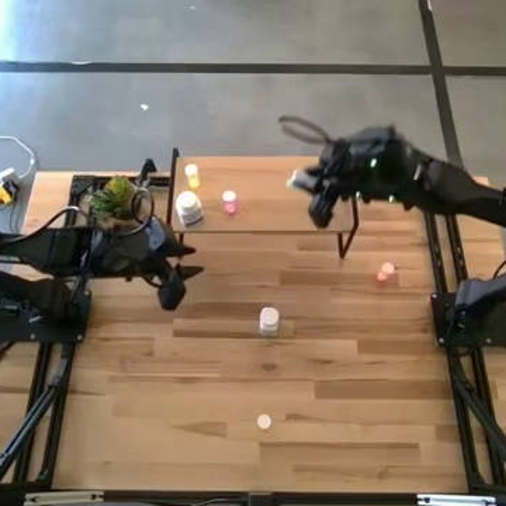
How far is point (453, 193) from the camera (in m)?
0.655
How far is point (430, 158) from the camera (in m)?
0.689
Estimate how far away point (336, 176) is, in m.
0.711
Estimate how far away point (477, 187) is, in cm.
66.5
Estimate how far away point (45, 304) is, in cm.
88.7
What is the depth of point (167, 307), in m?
0.783
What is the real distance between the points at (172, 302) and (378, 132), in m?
0.436
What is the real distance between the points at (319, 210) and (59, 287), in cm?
56.1
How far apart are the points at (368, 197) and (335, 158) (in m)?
0.089
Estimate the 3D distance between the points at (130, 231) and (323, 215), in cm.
31.5
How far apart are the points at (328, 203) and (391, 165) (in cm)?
12.6
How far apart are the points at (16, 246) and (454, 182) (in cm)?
67.5
